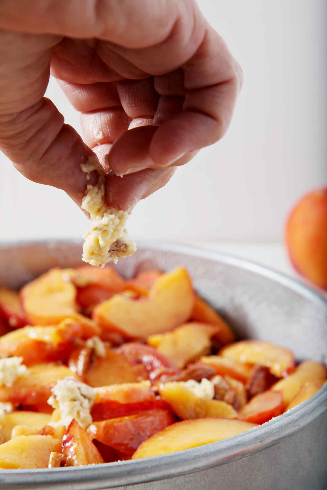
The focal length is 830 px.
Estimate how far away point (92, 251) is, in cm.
34.9
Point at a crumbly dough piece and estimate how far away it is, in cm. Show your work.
Location: (104, 223)
Opposite edges: (90, 157), (115, 262)
Size in the image = sqrt((115 - 90)**2 + (262 - 157)**2) = 108 px
True size ~ 4.6 cm
Distance from the camera = focal length * true size / size in the image = 830 * 4.6 / 108 = 35.4 cm
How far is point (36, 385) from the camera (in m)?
0.433
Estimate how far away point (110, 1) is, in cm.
28.7
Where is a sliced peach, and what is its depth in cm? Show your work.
Location: (190, 435)
Opposite edges: (133, 454), (255, 424)
Size in the image = sqrt((255 - 133)**2 + (454 - 424)**2) = 126 px
True size ~ 5.9 cm
Distance from the camera = focal length * true size / size in the image = 830 * 5.9 / 126 = 38.9 cm
